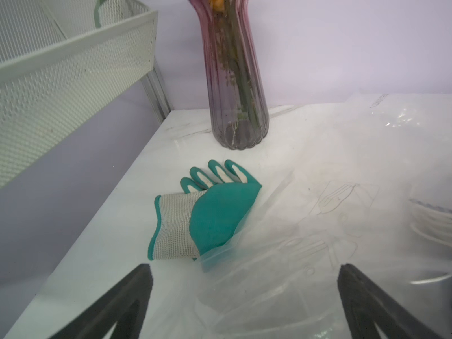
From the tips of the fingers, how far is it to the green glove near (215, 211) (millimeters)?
138 millimetres
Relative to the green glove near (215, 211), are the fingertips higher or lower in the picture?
lower
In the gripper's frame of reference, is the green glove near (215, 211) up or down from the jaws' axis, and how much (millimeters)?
down 59 millimetres
